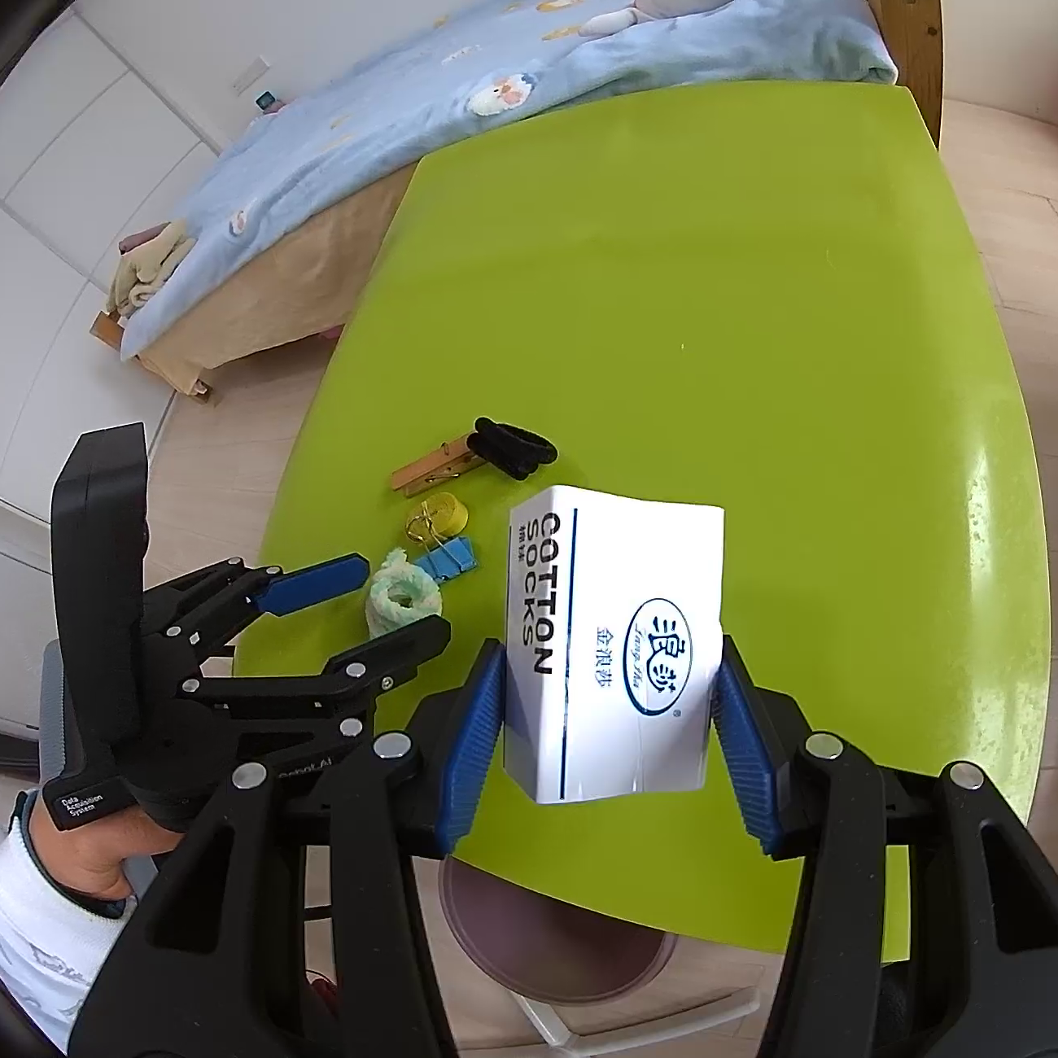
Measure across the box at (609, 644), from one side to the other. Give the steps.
True span ≈ 4.7 cm
Edges: (507, 643), (721, 647)
Apparent span = √((721 - 507)² + (647 - 643)²) = 214 px
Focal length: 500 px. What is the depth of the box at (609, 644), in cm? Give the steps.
Depth = focal length × true span / apparent span = 500 × 4.7 / 214 = 11.0 cm
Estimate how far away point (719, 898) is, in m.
0.14
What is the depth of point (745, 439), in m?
0.20
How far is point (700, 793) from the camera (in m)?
0.16
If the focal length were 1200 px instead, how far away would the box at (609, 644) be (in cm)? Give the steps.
Depth = focal length × true span / apparent span = 1200 × 4.7 / 214 = 26.4 cm
